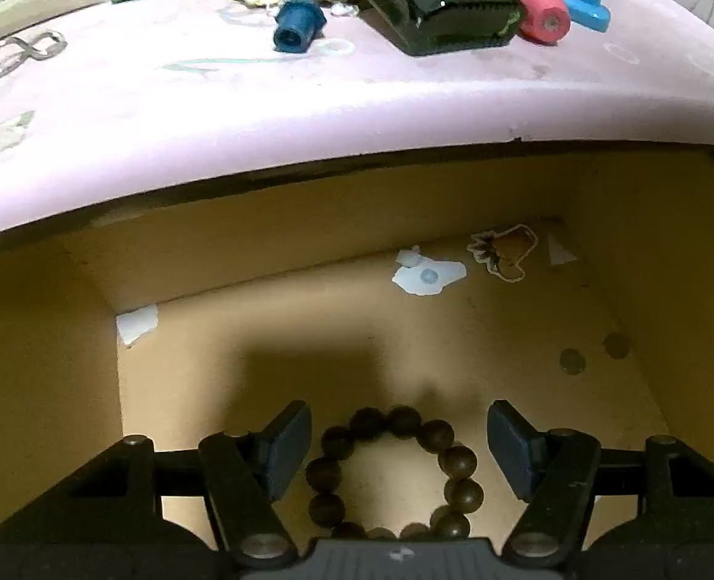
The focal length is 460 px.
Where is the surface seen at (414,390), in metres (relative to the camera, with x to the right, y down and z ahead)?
(0.033, 0.059, 0.264)

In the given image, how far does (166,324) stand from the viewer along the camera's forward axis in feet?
0.927

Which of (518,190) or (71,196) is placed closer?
(71,196)

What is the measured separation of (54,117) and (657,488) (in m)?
0.158

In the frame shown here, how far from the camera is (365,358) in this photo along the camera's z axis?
27.4 cm

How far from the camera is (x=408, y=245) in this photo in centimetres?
31.3

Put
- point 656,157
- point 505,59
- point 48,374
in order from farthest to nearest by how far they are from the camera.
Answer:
point 656,157 → point 48,374 → point 505,59

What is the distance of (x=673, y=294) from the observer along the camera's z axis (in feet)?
0.762

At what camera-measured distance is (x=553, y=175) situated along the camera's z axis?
281mm

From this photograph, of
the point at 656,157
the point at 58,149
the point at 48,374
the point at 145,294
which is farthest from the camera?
the point at 145,294

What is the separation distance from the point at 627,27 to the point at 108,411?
33.0cm

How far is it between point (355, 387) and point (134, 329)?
5.89 inches

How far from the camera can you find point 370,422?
0.248 meters

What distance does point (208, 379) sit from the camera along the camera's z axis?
264 mm

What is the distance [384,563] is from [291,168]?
0.088m

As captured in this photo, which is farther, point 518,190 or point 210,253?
point 518,190

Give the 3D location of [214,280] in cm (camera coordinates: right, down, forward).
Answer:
(-9.0, -0.6, 28.1)

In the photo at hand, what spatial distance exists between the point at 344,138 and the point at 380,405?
0.185 m

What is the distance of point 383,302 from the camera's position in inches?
11.57

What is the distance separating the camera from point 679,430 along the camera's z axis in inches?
9.41

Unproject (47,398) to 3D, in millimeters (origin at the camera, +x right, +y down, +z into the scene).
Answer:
(-142, 47, 170)

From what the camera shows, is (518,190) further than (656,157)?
Yes

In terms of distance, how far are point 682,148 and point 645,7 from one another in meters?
0.115
